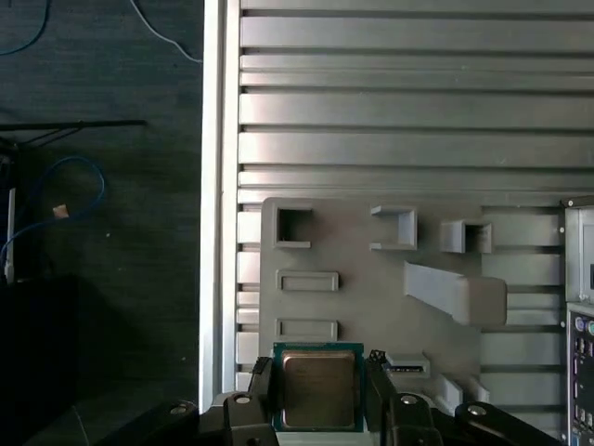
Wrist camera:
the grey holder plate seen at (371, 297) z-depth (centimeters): 36
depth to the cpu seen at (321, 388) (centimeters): 15
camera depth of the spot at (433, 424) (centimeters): 11
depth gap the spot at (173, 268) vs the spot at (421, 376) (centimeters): 88
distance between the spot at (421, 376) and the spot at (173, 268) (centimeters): 102
